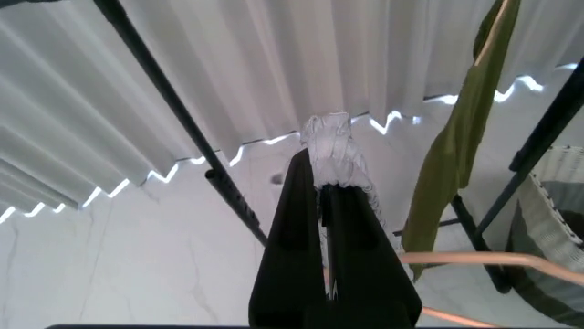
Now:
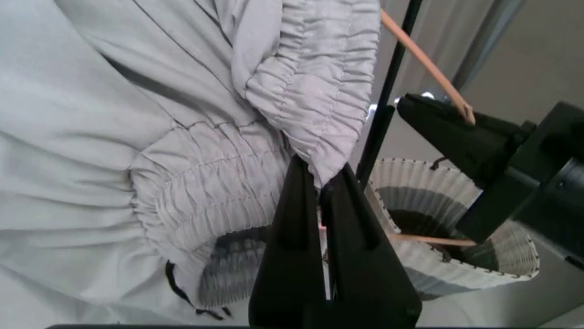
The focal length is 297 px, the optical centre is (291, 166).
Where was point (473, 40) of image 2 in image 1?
out of view
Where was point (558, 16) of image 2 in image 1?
out of view
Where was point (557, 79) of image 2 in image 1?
out of view
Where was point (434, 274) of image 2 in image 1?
out of view
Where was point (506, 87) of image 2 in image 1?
out of view
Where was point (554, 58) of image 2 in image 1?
out of view
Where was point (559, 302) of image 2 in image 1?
out of view
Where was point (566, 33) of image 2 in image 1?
out of view
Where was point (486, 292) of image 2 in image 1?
out of view
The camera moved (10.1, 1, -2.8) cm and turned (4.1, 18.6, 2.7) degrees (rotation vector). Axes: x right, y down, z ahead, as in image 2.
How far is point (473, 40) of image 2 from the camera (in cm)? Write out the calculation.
Same point in image 1: out of view, so can't triangulate
Estimated depth ≈ 163.0 cm
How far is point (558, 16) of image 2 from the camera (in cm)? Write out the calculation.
Same point in image 1: out of view, so can't triangulate
Estimated depth ≈ 115.2 cm
